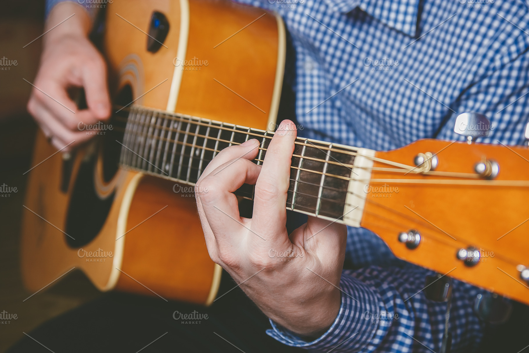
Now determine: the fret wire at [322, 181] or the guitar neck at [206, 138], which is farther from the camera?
The guitar neck
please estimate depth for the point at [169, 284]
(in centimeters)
42.2 cm
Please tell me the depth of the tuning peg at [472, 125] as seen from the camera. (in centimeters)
23.4 cm
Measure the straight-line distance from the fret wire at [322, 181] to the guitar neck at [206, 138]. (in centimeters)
11.4 cm
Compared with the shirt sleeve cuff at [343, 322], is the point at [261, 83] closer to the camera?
No
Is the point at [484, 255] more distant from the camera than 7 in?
Yes
